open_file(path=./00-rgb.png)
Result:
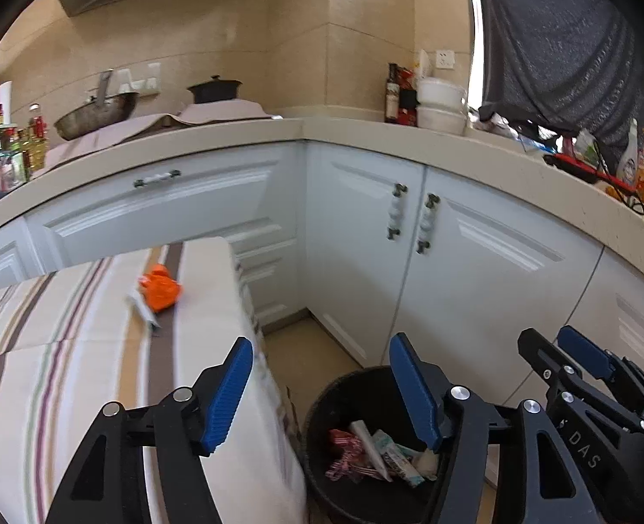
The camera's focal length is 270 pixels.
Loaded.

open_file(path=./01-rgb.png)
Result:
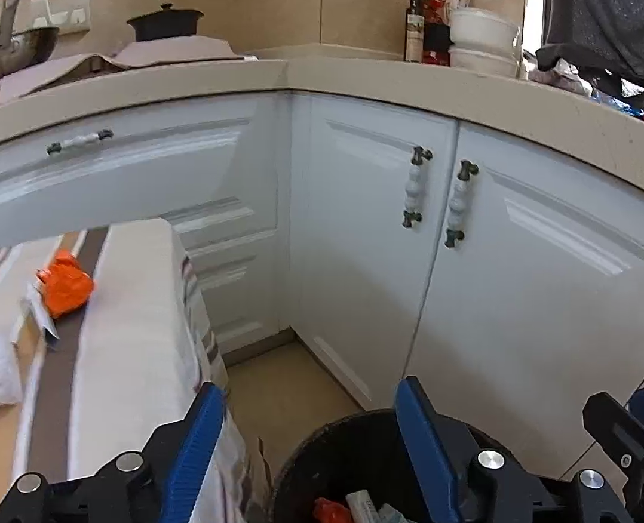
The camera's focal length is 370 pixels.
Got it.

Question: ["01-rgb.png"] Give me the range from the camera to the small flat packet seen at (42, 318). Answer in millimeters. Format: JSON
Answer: {"estimate_mm": 197}

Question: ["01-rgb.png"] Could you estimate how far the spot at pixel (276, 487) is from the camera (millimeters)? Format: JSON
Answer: {"estimate_mm": 287}

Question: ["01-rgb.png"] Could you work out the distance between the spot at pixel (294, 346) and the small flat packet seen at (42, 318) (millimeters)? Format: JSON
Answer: {"estimate_mm": 893}

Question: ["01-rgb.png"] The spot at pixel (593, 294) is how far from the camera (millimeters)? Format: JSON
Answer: {"estimate_mm": 321}

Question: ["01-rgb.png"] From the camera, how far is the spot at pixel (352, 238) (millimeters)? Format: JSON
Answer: {"estimate_mm": 670}

